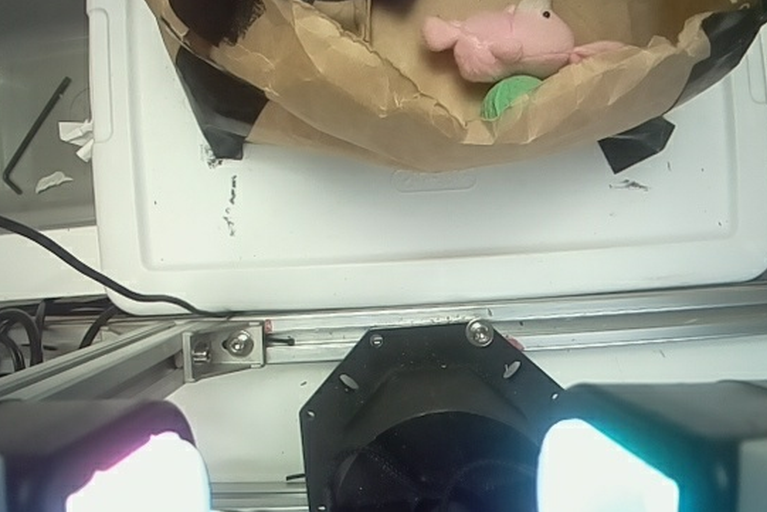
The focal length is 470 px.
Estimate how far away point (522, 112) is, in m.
0.184
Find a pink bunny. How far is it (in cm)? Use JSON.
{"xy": [525, 39], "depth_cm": 23.5}
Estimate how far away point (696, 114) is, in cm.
27.0
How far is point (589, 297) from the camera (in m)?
0.278
